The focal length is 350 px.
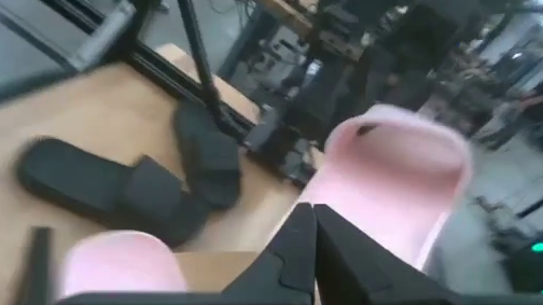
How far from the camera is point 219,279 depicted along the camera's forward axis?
283 millimetres

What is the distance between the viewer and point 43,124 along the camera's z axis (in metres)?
0.48

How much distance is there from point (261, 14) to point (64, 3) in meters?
1.56

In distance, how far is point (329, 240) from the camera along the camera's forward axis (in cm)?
7.9

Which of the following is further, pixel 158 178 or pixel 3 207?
pixel 158 178

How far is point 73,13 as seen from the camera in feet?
2.24

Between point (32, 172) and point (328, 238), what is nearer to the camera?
point (328, 238)

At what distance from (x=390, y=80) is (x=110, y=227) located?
0.36 m

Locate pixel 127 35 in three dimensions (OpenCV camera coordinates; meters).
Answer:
(-0.269, -0.220, 0.665)

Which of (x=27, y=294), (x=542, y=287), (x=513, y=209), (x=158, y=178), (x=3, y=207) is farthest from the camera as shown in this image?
(x=513, y=209)

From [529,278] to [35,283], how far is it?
12.020 ft

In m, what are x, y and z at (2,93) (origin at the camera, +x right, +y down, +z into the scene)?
(-0.368, -0.081, 0.481)

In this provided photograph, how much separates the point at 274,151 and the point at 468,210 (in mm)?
3609

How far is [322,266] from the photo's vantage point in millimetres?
83

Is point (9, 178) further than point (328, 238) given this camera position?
Yes

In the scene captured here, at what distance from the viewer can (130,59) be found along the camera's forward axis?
697 millimetres

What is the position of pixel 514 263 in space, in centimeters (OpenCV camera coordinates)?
(214.7, 98.0, 305.0)

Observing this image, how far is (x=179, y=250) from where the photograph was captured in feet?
1.50

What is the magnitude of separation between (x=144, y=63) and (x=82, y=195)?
37.0cm

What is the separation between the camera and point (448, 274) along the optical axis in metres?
2.58

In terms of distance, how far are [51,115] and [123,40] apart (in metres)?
0.23

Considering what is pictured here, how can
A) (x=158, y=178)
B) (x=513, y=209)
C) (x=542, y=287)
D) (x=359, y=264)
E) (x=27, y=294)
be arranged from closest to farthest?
(x=359, y=264), (x=27, y=294), (x=158, y=178), (x=542, y=287), (x=513, y=209)

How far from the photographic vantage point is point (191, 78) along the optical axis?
0.75 m
